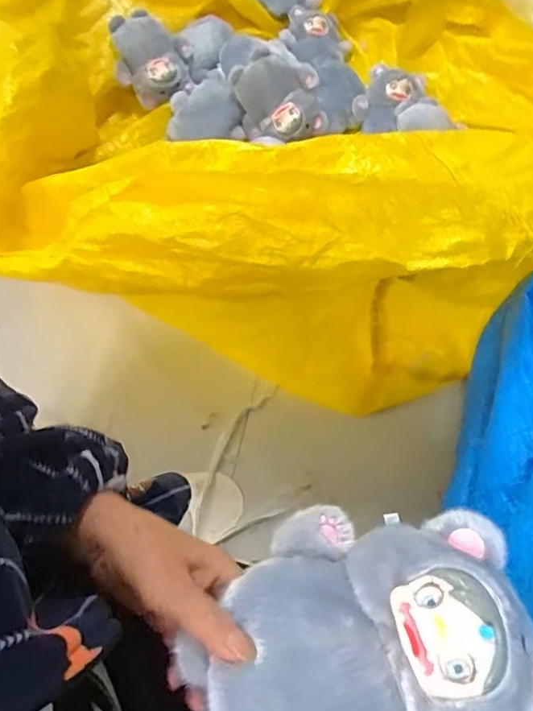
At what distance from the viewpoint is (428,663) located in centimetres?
29.5

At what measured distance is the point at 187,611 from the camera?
0.308 m

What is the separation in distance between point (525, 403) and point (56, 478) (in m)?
0.477

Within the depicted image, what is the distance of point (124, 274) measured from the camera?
1.951ft

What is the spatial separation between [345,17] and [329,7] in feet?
0.145

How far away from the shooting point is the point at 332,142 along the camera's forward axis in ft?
2.020

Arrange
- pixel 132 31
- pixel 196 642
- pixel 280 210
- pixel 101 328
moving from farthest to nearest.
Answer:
pixel 132 31
pixel 101 328
pixel 280 210
pixel 196 642

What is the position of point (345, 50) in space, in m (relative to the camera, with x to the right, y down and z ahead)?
(0.187, -0.731, 1.245)

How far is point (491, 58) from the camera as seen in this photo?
3.998 feet

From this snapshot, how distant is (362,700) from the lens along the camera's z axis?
0.298 meters

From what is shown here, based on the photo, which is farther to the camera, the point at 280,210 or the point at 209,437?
the point at 209,437

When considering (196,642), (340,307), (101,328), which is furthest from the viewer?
(101,328)

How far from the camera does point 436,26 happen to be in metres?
1.133

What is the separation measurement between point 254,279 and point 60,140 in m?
0.710

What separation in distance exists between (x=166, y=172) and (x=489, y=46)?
1026mm

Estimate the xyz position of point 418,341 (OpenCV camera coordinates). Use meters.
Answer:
(0.245, -0.025, 0.873)

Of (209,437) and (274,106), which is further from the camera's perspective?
(274,106)

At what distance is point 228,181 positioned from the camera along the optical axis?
0.572m

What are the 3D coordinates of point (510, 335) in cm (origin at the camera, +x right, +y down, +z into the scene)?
(28.7, -2.5, 63.9)

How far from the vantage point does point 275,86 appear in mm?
1083

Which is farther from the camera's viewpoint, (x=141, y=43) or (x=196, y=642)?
(x=141, y=43)

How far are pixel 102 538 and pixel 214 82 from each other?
1.049 meters

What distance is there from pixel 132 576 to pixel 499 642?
204 mm
